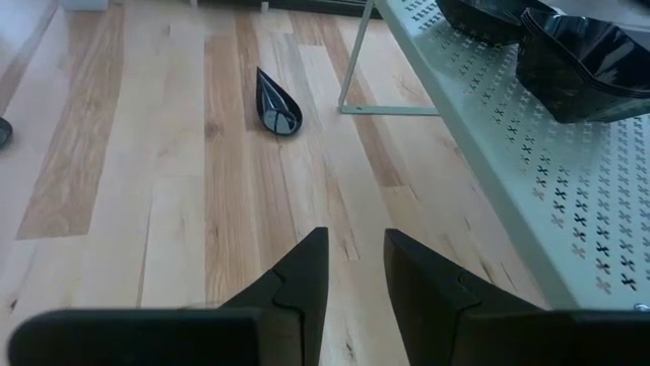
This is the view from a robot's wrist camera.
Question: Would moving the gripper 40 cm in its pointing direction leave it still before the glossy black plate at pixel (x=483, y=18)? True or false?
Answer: False.

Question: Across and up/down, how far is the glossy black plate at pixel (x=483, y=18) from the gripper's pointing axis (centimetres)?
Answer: Right: 11.0 cm, up: 8.8 cm.

